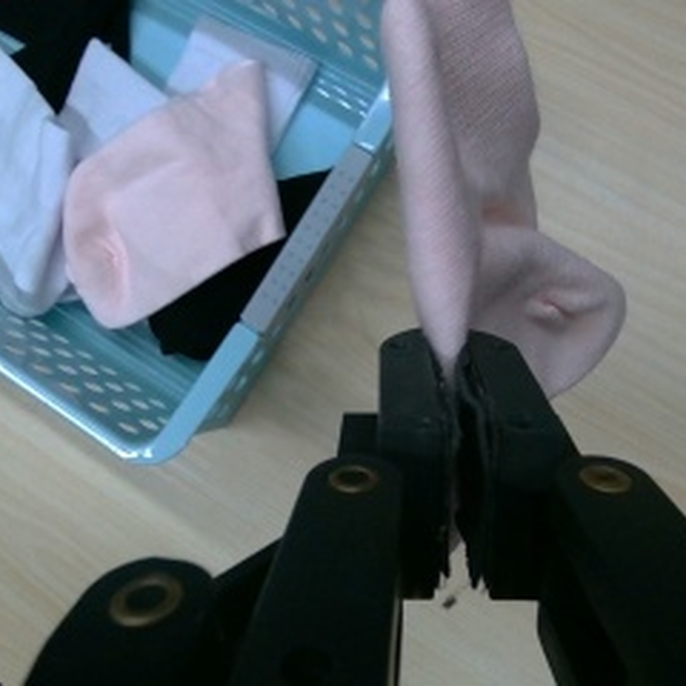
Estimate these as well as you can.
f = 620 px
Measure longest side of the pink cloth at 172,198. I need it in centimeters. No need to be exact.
11 cm
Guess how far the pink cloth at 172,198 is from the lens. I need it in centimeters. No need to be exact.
29 cm
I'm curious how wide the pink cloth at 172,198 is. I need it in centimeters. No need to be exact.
8 cm
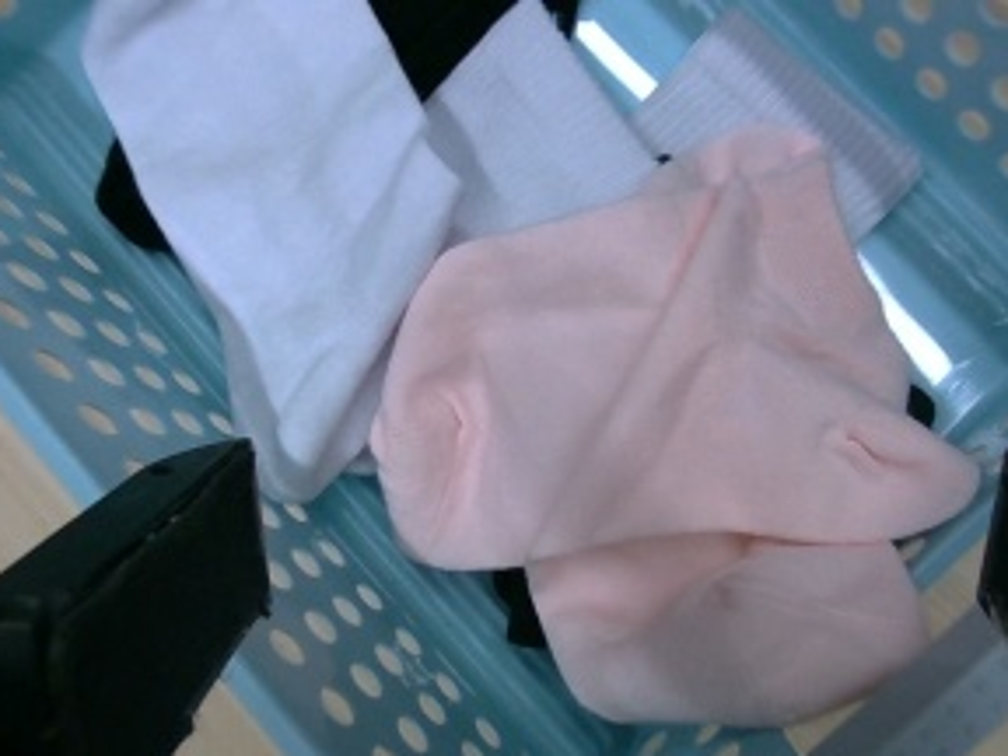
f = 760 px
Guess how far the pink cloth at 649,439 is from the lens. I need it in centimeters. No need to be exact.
18 cm
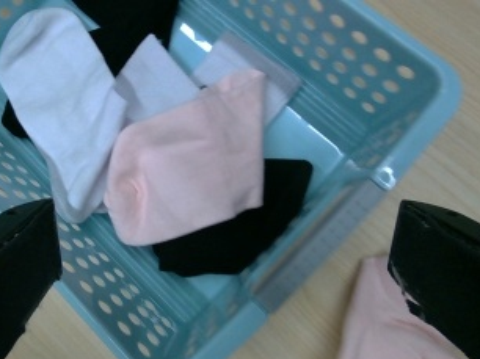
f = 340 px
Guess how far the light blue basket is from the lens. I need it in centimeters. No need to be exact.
21 cm
